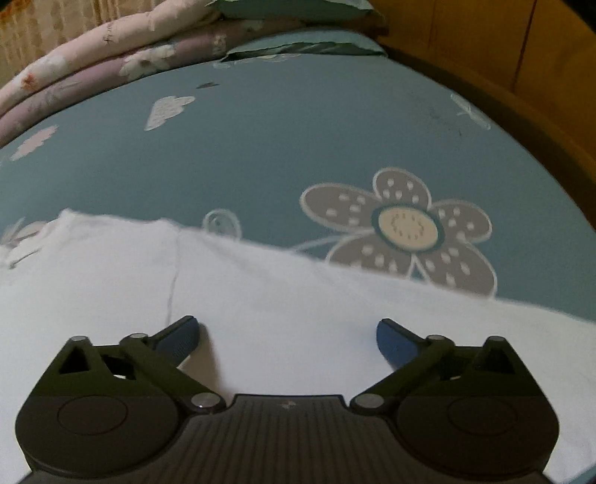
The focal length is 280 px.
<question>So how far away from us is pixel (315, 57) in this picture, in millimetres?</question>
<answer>533 mm.</answer>
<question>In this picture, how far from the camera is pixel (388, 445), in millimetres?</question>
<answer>42 mm.</answer>
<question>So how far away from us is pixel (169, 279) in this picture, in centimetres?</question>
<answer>16.5 cm.</answer>
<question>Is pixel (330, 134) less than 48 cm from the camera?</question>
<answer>Yes.</answer>
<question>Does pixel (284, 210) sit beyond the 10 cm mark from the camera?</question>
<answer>Yes.</answer>
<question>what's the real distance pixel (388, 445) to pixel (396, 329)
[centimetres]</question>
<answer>7.5 cm.</answer>
